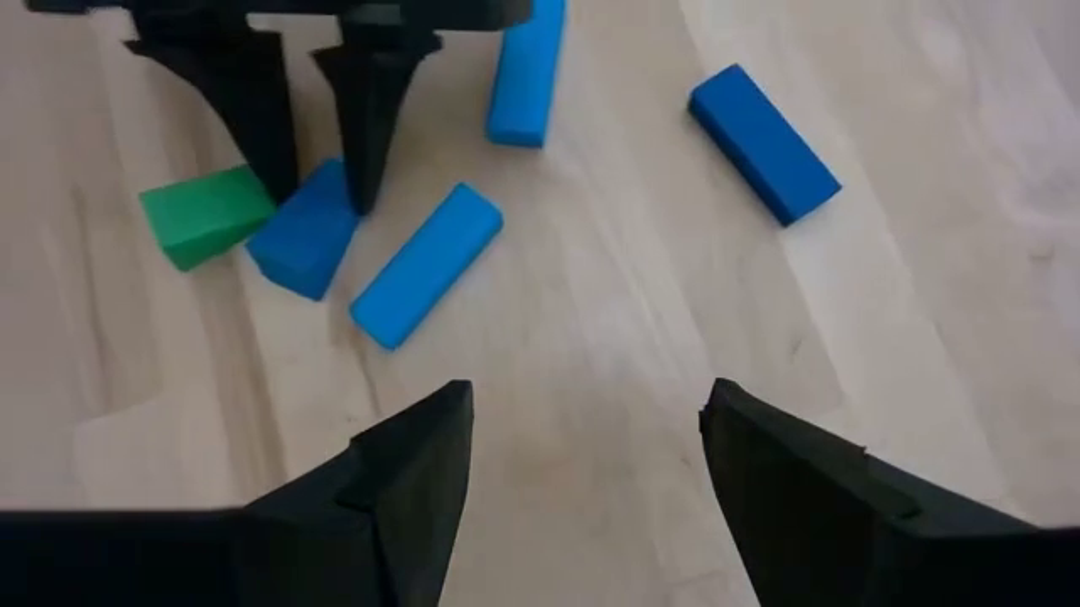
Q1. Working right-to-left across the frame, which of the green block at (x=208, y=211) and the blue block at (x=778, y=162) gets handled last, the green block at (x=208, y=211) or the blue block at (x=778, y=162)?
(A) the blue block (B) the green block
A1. (B) the green block

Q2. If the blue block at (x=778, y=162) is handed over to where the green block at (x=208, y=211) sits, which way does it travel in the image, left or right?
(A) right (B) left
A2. (B) left

